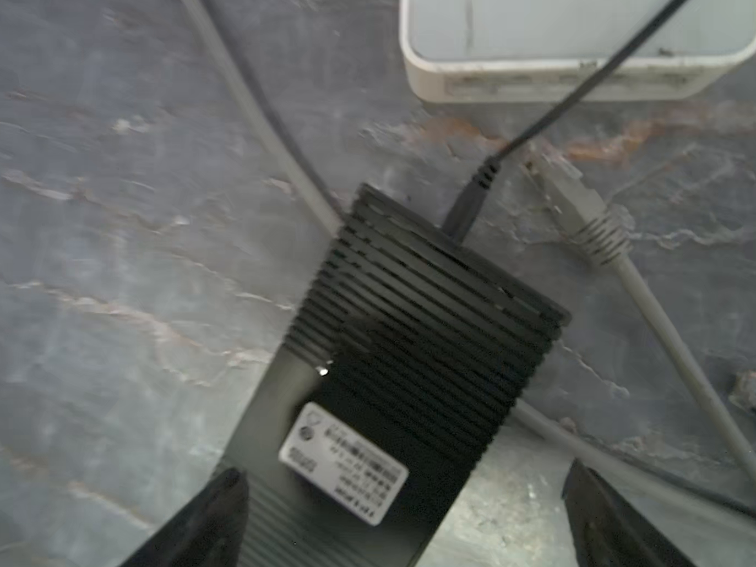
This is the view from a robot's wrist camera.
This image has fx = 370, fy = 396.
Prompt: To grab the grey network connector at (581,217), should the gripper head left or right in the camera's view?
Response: Right

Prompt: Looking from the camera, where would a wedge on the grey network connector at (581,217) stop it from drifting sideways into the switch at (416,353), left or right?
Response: Left

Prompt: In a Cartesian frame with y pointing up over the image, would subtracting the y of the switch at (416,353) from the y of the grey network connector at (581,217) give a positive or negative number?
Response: Positive

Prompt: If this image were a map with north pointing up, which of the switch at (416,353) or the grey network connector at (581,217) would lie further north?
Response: The grey network connector

